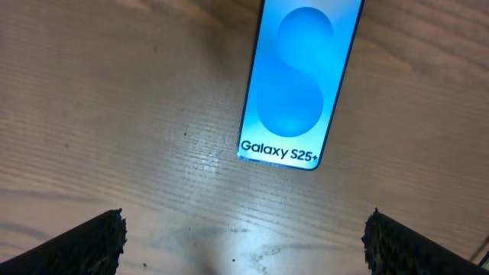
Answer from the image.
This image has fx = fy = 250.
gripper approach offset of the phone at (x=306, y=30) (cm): 13.7
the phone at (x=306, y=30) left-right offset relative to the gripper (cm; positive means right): 4.7
